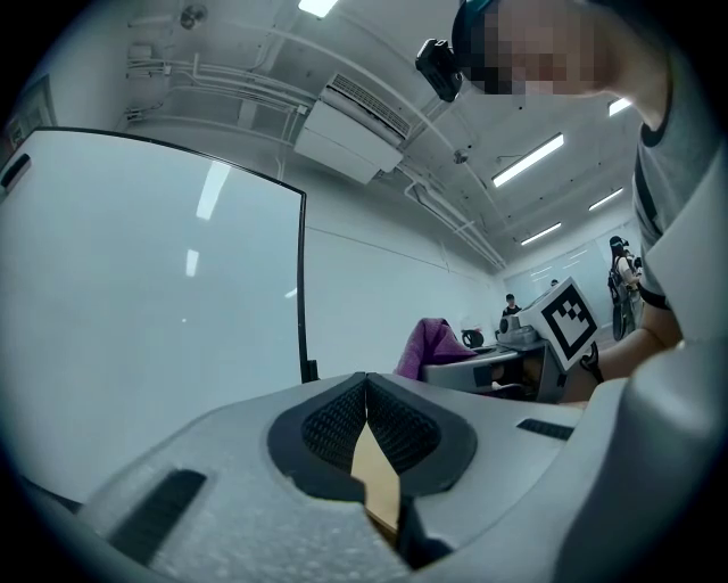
Estimate the camera's range to the spot at pixel (292, 237). Use meters. A rough figure will do. Answer in JSON.

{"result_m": 0.5}

What's the z-distance of the spot at pixel (344, 159) from the camera in meters? A rough figure will do. Answer in JSON.

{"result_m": 1.4}

Could you estimate how far the spot at pixel (488, 310) is from the camera in meters? A rough figure will do. Answer in JSON.

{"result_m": 3.3}

Which is nearer in depth, the spot at pixel (258, 302) or the cloth near (427, 345)? Answer in JSON.

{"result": "cloth near (427, 345)"}

What's the z-distance of the spot at pixel (460, 203) from the camera in meters? A rough figure will do. Answer in JSON.

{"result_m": 3.0}

what depth is the spot at pixel (347, 138) at
Use meters. A rough figure will do. Answer in JSON.

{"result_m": 1.2}

Depth of the spot at pixel (431, 267) from the viewer in meters? A rough figure will do. Answer in JSON.

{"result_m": 2.3}

